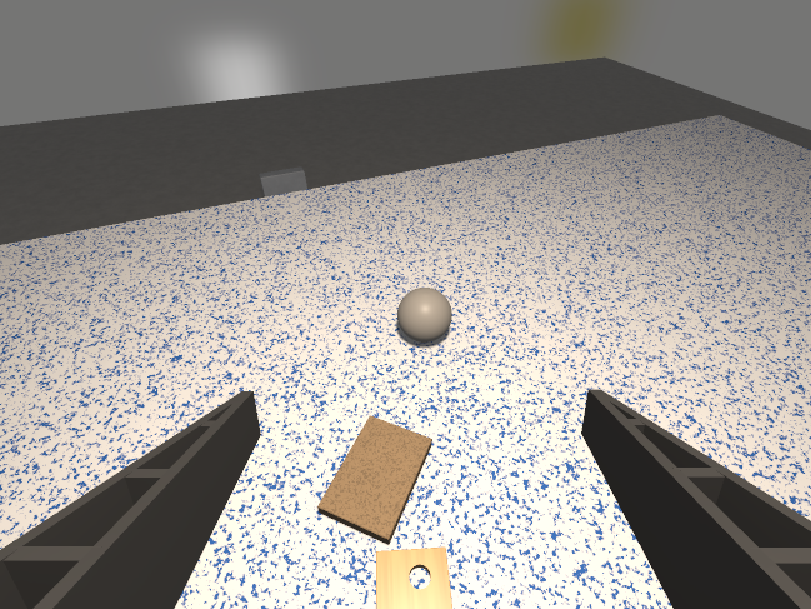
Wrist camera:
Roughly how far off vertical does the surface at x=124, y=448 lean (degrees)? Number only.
90
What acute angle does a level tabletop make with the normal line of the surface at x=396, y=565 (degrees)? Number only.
90
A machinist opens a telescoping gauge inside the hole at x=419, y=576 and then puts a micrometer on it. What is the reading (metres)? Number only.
0.018
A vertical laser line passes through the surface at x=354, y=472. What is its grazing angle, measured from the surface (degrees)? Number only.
90
